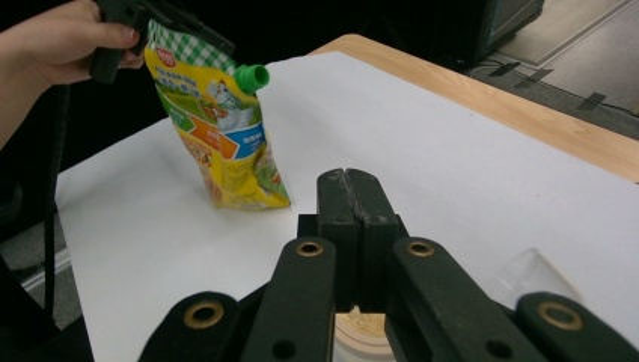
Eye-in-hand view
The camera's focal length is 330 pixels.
Q1. How far into the scene is the surface at (x=621, y=62), counting from the camera? Give it in metres.
A1. around 1.50 m

Q2. What's the camera depth reading for the surface at (x=492, y=73)? Give it in metres.
A2. around 1.62 m

Q3. How far is the surface at (x=492, y=62) from where the picture was taken? Give it in metres.
A3. around 1.67 m

Q4. Give the depth of the surface at (x=204, y=134) relative to the camera. Give it in metres.
A4. around 0.32 m

